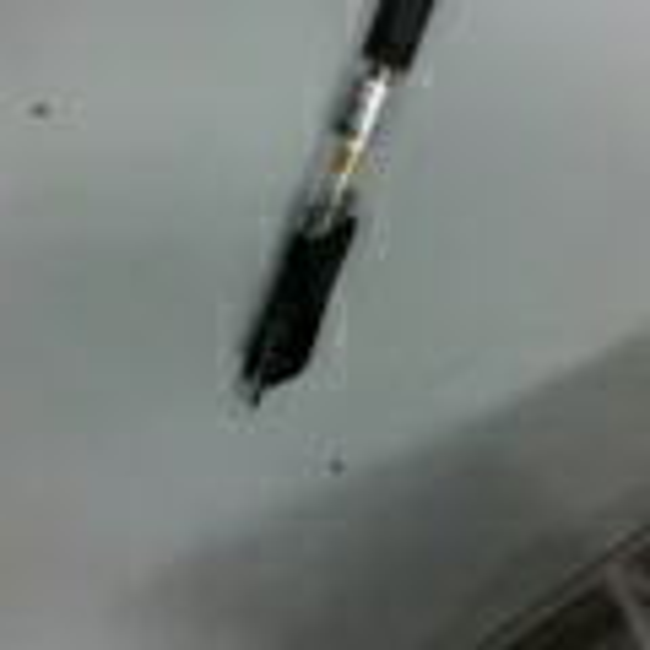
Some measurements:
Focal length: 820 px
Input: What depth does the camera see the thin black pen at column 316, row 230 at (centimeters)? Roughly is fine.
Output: 20 cm
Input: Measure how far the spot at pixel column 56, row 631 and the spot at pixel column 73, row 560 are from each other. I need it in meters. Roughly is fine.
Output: 0.03 m
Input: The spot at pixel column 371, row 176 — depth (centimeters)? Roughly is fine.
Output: 20 cm
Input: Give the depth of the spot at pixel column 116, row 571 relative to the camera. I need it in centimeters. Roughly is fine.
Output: 25 cm
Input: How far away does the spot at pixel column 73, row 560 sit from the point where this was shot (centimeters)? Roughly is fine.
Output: 25 cm
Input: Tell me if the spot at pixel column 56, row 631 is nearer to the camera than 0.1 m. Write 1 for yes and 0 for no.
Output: 0
